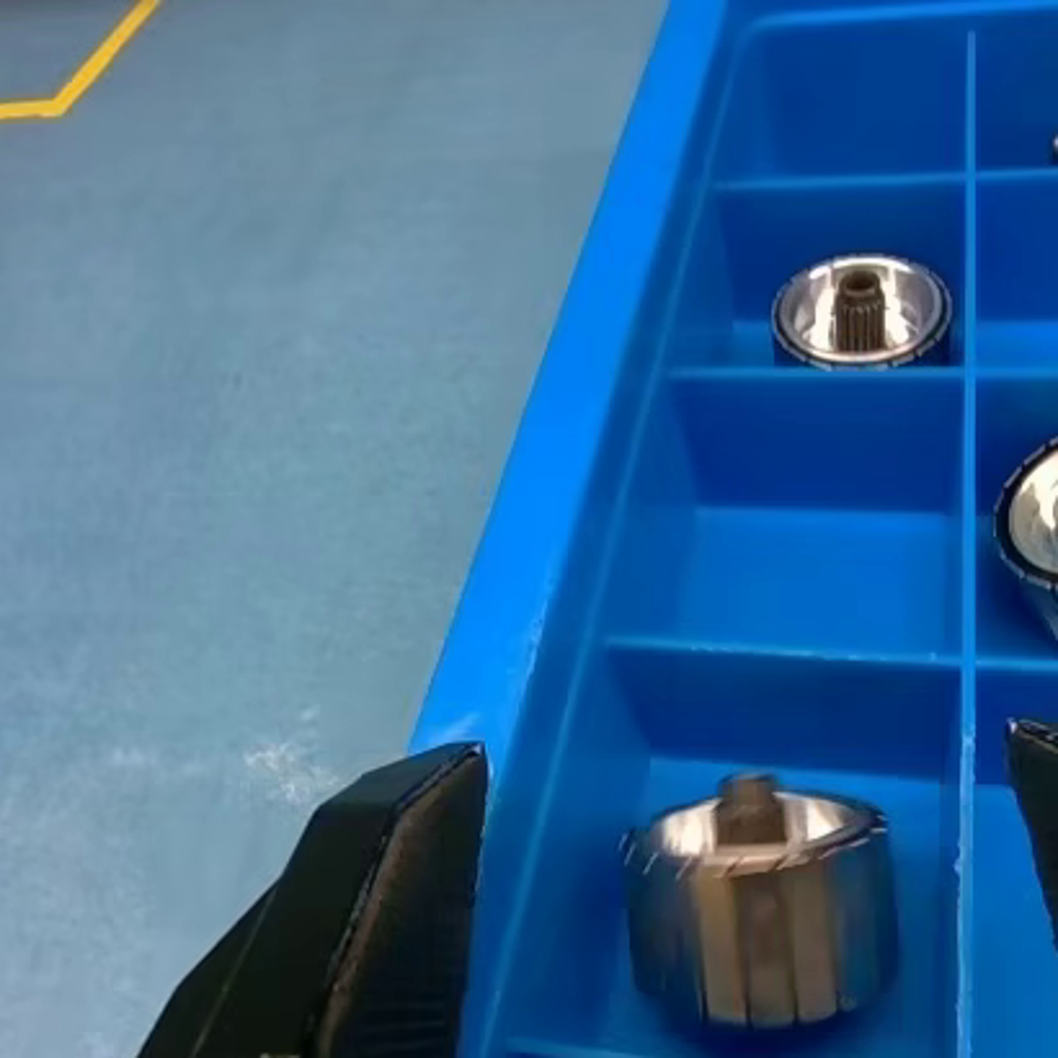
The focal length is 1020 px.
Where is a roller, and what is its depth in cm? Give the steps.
Pixel: (759, 904)
Edges: (628, 903), (894, 903)
Size in pixels = 894 - 628 = 266 px
True size ≈ 3.7 cm
Distance = focal length × true size / size in pixels = 1020 × 3.7 / 266 = 14.2 cm
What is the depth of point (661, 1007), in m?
0.151
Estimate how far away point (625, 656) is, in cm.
15.3
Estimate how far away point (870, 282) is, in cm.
20.1
